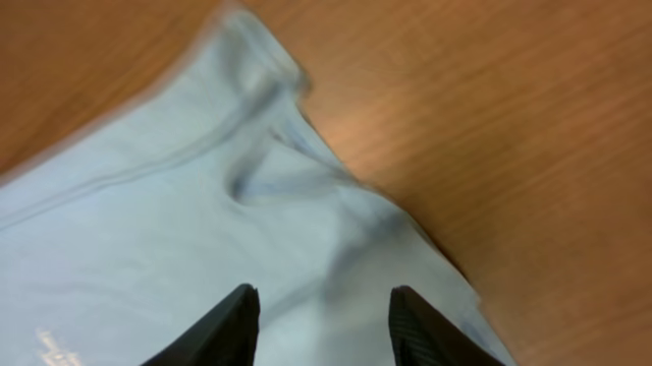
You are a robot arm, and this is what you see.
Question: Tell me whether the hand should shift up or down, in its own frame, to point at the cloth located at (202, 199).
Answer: down

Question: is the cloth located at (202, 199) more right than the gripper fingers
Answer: no

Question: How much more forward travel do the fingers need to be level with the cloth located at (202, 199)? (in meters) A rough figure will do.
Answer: 0.11 meters

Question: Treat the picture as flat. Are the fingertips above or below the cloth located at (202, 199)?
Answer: below

